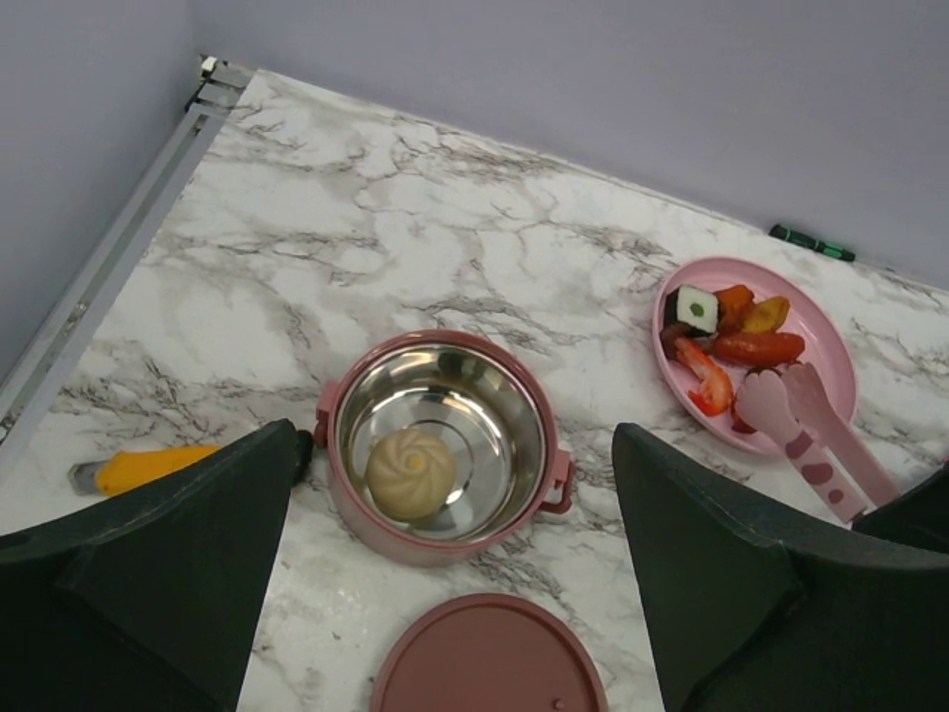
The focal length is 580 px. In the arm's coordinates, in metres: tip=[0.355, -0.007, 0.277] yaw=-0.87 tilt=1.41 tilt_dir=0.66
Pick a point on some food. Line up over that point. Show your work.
Food: pixel (409, 467)
Going straight down, the gripper lands at: (369, 594)
Error right in the image ~ 0.015 m
Error up in the image ~ 0.070 m
Image right, in the arm's axes = (cos(yaw), sin(yaw)) = (cos(-0.87), sin(-0.87)) = (0.645, -0.764)
Image up, in the arm's axes = (-sin(yaw), cos(yaw)) = (0.764, 0.645)
Move = error right * image right + error up * image up = 0.015 * (0.645, -0.764) + 0.070 * (0.764, 0.645) = (0.063, 0.034) m
New position = tip + move = (0.355, -0.007) + (0.063, 0.034) = (0.418, 0.027) m
Length of the move = sqrt(0.063**2 + 0.034**2) = 0.072 m
Lined up before the move (within 0.02 m)? 0.072 >= 0.02, so no
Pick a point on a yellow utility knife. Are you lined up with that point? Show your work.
Yellow utility knife: pixel (129, 470)
Going straight down, the gripper lands at: (369, 594)
Error right in the image ~ -0.154 m
Error up in the image ~ 0.062 m
Image right, in the arm's axes = (cos(yaw), sin(yaw)) = (cos(-0.87), sin(-0.87)) = (0.645, -0.764)
Image up, in the arm's axes = (-sin(yaw), cos(yaw)) = (0.764, 0.645)
Move = error right * image right + error up * image up = -0.154 * (0.645, -0.764) + 0.062 * (0.764, 0.645) = (-0.052, 0.158) m
New position = tip + move = (0.355, -0.007) + (-0.052, 0.158) = (0.303, 0.151) m
Length of the move = sqrt((-0.052)**2 + 0.158**2) = 0.166 m
Lined up (within 0.02 m)? 0.166 >= 0.02, so no
